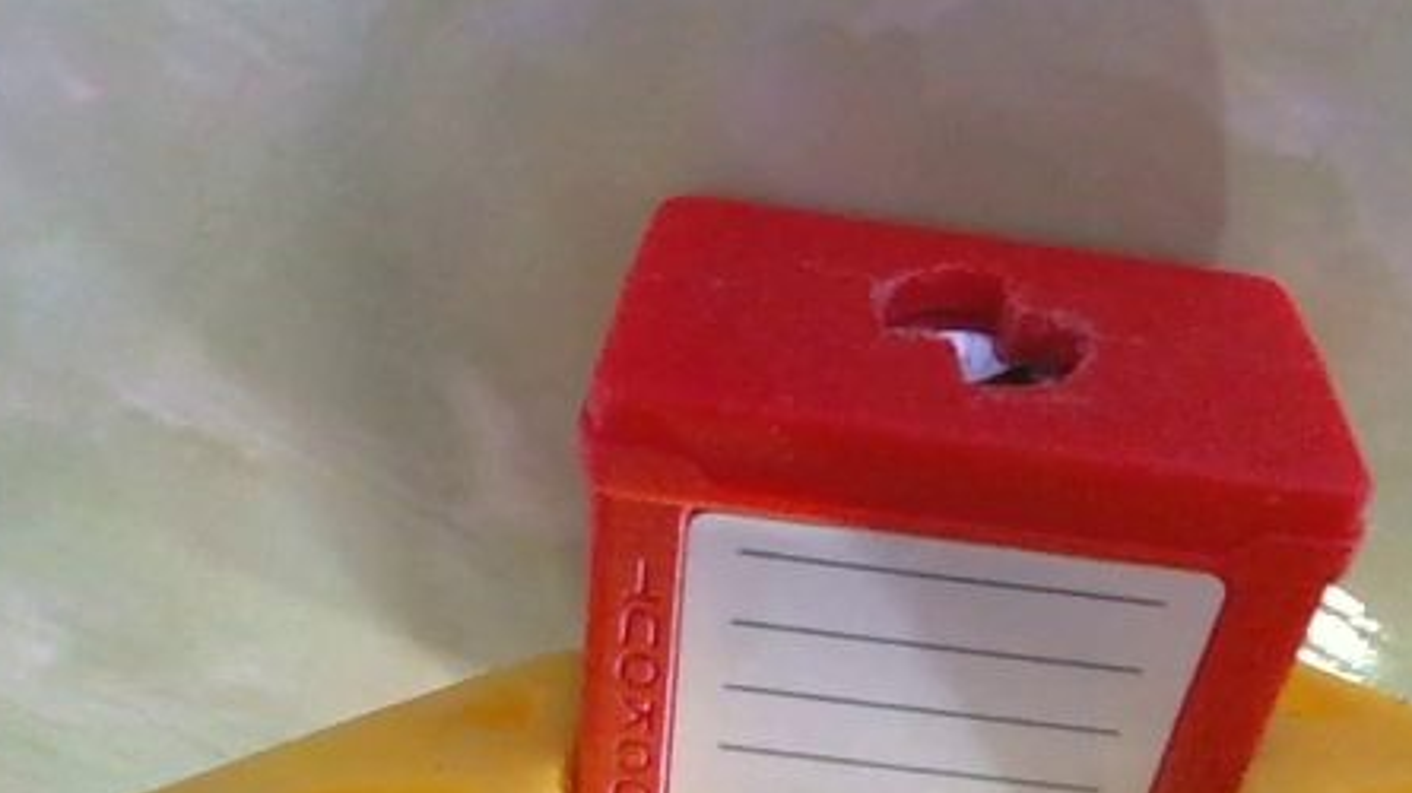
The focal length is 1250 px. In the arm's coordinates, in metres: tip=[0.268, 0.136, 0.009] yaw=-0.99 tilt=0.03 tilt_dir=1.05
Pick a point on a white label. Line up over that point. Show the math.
White label: at (915, 721)
Where the gripper would land: (883, 636)
Gap right in the picture ≈ 0.002 m
Gap up in the picture ≈ 0.016 m (measured parallel to the ground, though from here the point appears below the landing spot)
Picture right, in the arm's axes = (cos(yaw), sin(yaw)) = (cos(-0.99), sin(-0.99)) = (0.549, -0.836)
Picture up, in the arm's axes = (-sin(yaw), cos(yaw)) = (0.836, 0.549)
Move = gap right × picture right + gap up × picture up = 0.002 × (0.549, -0.836) + 0.016 × (0.836, 0.549) = (0.014, 0.007) m
Target = tip + move = (0.268, 0.136) + (0.014, 0.007) = (0.282, 0.143) m
Length of the move = √(0.014² + 0.007²) = 0.016 m
Lined up to begin with (within 0.02 m)? 0.016 < 0.02, so yes
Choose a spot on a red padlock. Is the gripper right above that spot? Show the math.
Red padlock: at (978, 524)
Where the gripper would land: (883, 636)
Gap right in the picture ≈ 0.005 m
Gap up in the picture ≈ 0.030 m
Picture right, in the arm's axes = (cos(yaw), sin(yaw)) = (cos(-0.99), sin(-0.99)) = (0.549, -0.836)
Picture up, in the arm's axes = (-sin(yaw), cos(yaw)) = (0.836, 0.549)
Move = gap right × picture right + gap up × picture up = 0.005 × (0.549, -0.836) + 0.030 × (0.836, 0.549) = (0.028, 0.012) m
Target = tip + move = (0.268, 0.136) + (0.028, 0.012) = (0.296, 0.148) m
Length of the move = √(0.028² + 0.012²) = 0.030 m
Lined up (within 0.02 m)? 0.030 ≥ 0.02, so no
